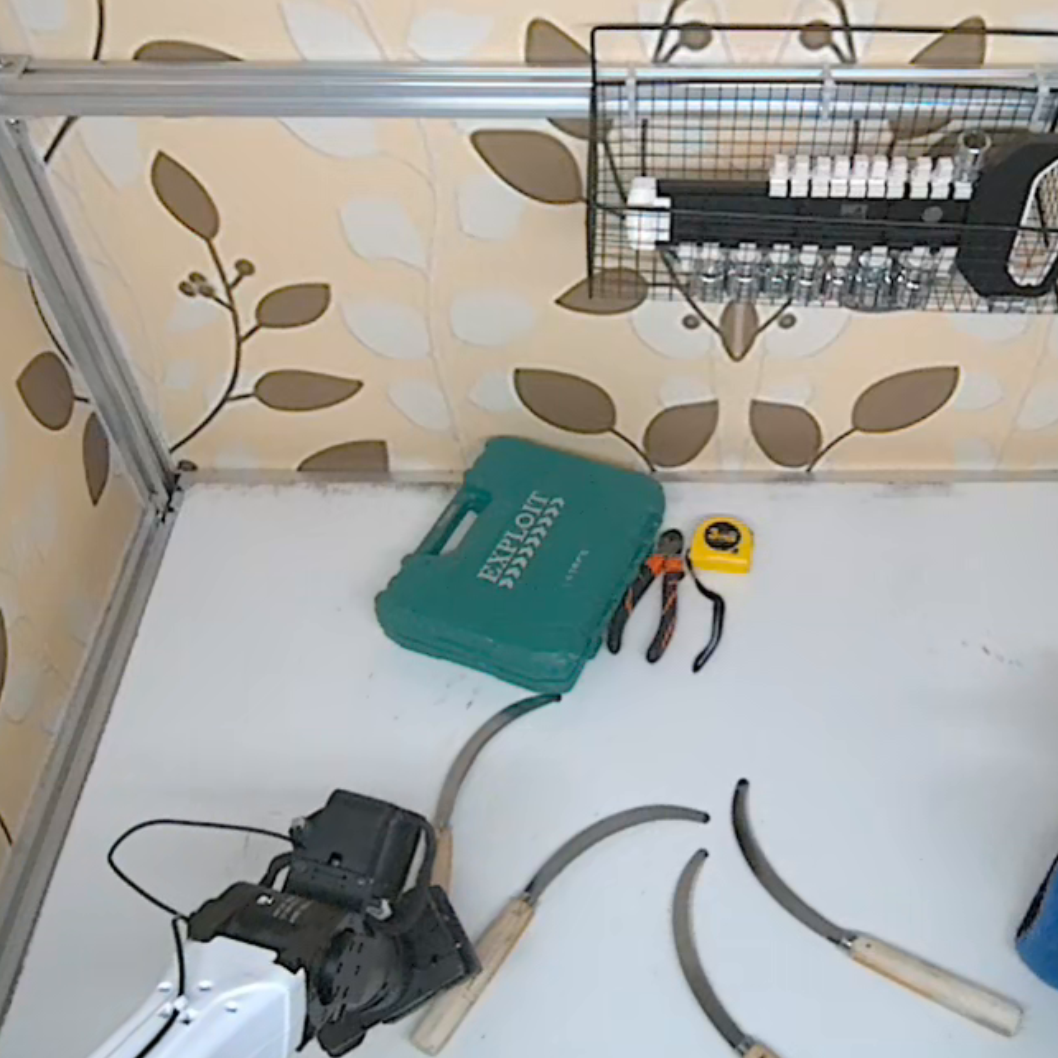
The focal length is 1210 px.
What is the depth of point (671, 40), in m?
0.924
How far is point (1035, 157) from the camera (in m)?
0.819
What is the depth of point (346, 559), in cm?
118.5
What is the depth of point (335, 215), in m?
1.044
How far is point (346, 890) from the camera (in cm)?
68.4
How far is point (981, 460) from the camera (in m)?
1.255
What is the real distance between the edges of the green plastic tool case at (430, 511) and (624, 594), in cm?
21.4
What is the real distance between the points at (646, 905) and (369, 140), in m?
0.654
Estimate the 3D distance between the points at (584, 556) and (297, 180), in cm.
39.8
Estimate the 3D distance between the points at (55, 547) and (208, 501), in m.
0.177
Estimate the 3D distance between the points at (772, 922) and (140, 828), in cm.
45.9
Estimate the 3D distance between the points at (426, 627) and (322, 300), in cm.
31.6
